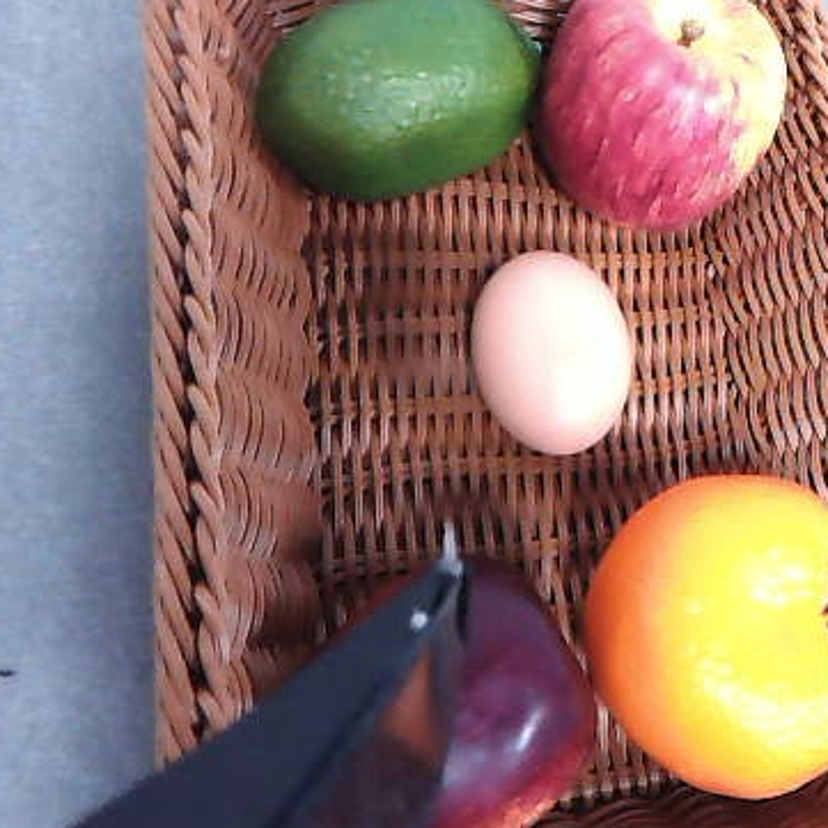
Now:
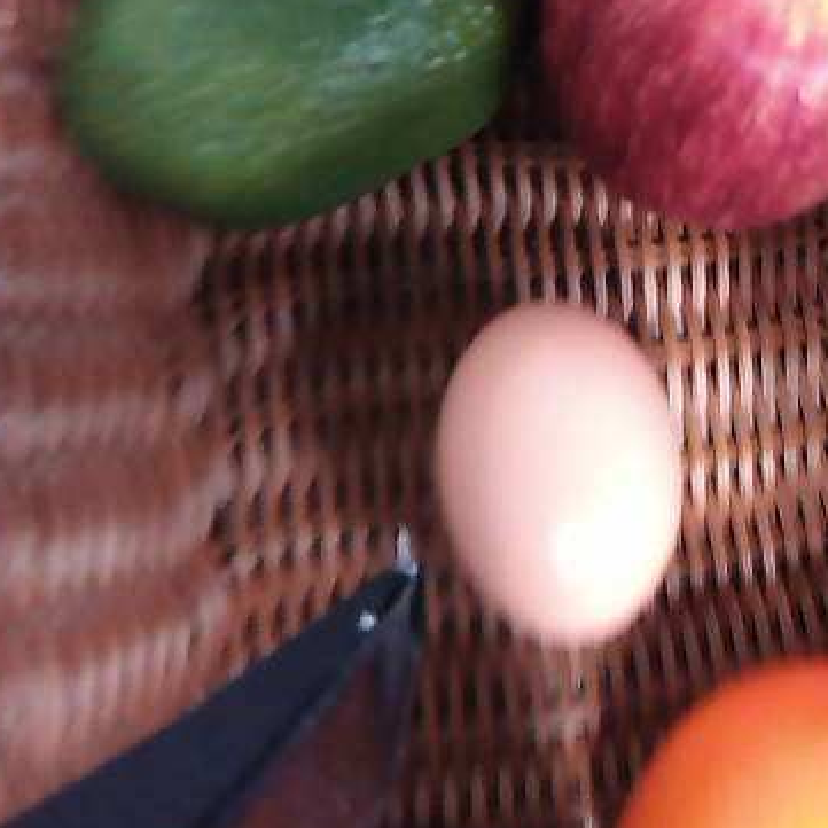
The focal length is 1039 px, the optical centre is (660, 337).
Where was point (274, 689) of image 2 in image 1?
on the gripper
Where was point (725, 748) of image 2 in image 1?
[670, 498]
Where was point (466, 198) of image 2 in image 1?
[478, 213]
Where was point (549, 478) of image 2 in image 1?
[553, 336]
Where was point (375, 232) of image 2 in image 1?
[419, 225]
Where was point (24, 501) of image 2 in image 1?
[232, 307]
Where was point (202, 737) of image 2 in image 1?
on the gripper
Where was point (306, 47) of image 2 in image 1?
[424, 70]
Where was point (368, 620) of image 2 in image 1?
on the gripper
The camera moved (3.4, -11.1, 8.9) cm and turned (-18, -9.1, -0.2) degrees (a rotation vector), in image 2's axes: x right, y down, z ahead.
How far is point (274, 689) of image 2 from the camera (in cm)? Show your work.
Match in image 1: it moves with the camera, so can't triangulate
Depth by eye: about 9.4 cm
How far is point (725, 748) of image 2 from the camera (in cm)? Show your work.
Match in image 1: (670, 498)
Lens distortion: small
Corrected for the turn = (670, 498) rotated by (18, 9.1, 0.2) degrees = (838, 168)
Disparity in y = 168 - 748 = -580 px
Pixels from centre = 168 - 337 = -169 px
Depth = (focal length * move down - pixels from centre * move ahead) / disparity = (1039 * (-11.1) - (-169) * 8.9) / (-580) = (-11532.9 - (-1504.1)) / (-580) = -10028.8 / (-580) = 17.3 cm
